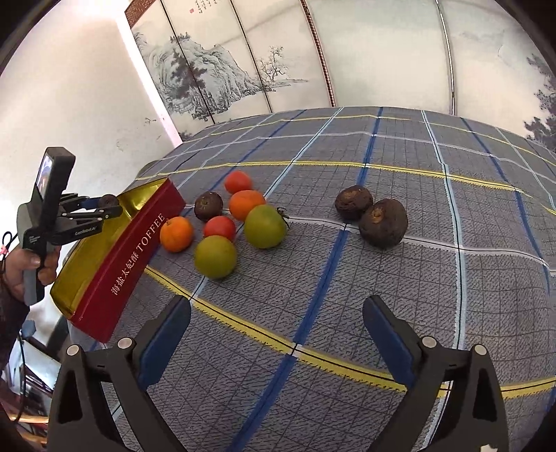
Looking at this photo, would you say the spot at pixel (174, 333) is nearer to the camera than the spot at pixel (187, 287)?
Yes
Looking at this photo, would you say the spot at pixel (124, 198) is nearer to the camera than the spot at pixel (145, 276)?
No
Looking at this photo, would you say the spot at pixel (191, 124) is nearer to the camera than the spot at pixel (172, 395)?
No
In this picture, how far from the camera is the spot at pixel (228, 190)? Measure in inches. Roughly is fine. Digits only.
10
